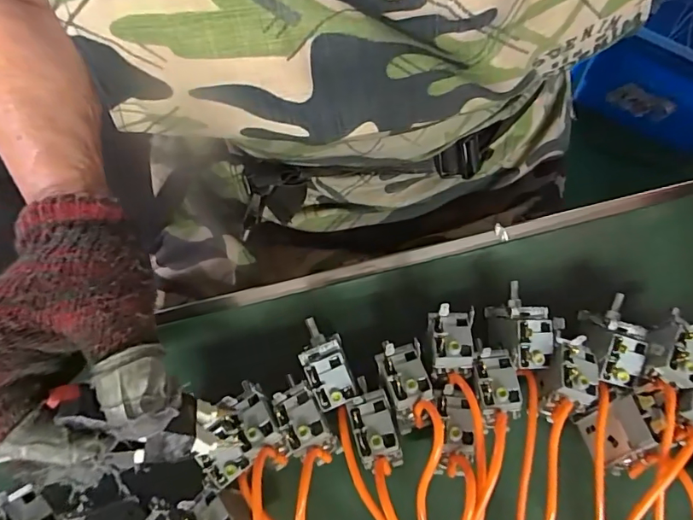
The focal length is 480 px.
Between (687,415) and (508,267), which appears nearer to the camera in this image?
(687,415)

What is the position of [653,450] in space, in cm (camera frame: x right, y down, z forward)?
(17.6, 10.9, 26.0)

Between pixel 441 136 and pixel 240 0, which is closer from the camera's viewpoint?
pixel 240 0

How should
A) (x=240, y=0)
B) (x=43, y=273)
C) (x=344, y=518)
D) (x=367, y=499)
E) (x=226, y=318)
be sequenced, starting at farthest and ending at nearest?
1. (x=226, y=318)
2. (x=344, y=518)
3. (x=367, y=499)
4. (x=43, y=273)
5. (x=240, y=0)

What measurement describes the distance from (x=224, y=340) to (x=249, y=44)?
0.211m

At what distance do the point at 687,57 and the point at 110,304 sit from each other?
1285 mm

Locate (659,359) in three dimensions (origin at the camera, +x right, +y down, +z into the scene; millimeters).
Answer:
(183, 58, 265)

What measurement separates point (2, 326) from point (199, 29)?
0.156 metres

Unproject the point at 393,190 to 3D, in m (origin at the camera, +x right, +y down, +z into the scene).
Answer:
(0.035, -0.051, 0.352)

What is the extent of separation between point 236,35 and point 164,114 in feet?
0.206

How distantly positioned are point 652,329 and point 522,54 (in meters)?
0.192

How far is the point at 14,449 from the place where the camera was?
0.217 meters

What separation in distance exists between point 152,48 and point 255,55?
0.138 feet

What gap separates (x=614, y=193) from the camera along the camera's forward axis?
4.017 ft

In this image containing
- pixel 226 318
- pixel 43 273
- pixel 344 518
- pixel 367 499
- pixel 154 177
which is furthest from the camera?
pixel 154 177

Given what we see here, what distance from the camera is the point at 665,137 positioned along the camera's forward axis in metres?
1.090

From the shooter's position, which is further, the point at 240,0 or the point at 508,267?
the point at 508,267

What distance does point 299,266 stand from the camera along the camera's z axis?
1.267 feet

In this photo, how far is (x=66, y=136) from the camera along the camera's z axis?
299mm

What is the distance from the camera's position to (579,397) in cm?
26.8

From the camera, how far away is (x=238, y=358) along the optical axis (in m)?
0.351

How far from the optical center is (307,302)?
1.135ft

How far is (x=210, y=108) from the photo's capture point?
239 millimetres
